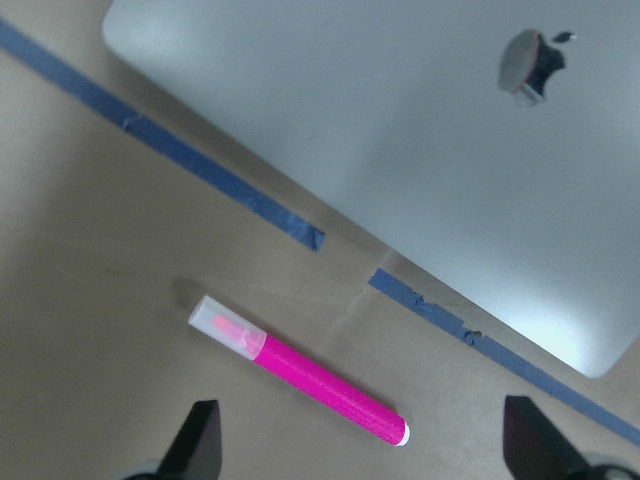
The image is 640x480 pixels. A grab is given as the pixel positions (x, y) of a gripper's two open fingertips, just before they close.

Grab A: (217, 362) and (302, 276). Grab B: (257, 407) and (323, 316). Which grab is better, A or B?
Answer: B

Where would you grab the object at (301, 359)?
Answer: [[285, 399], [326, 345]]

